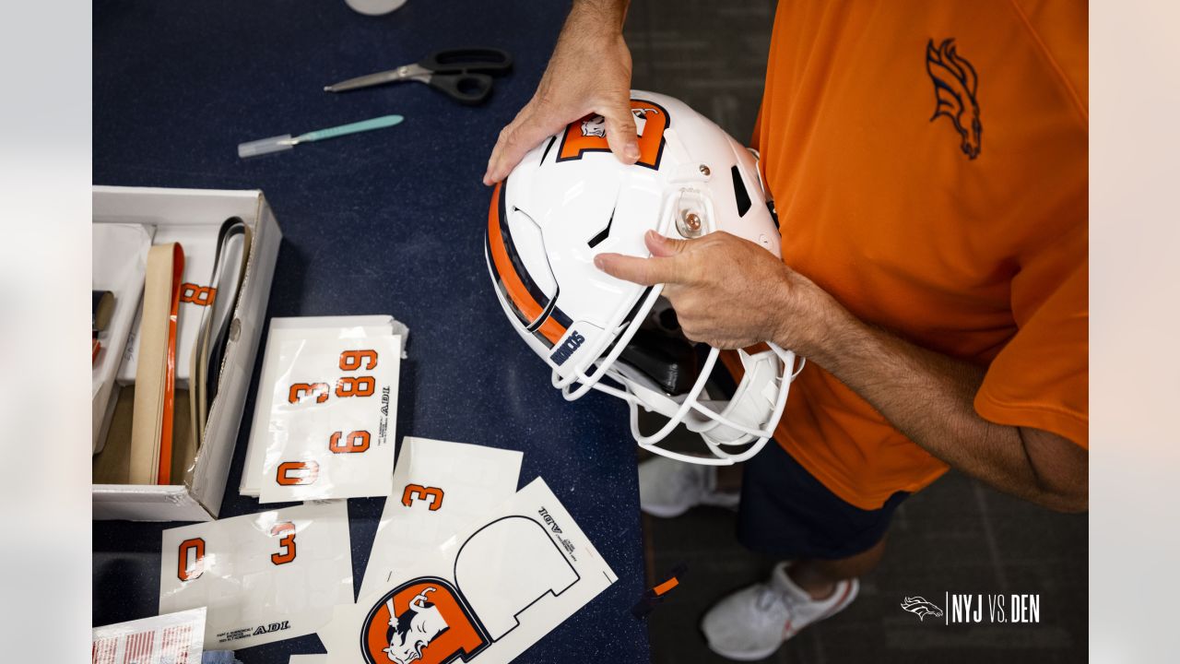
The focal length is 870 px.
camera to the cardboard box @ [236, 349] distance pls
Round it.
78cm
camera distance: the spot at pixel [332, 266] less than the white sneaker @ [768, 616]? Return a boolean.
True
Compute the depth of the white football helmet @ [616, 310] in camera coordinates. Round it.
70cm
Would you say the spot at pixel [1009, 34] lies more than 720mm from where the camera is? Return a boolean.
False
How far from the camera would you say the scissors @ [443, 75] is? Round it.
97cm
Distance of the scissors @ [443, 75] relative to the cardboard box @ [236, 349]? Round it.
39cm
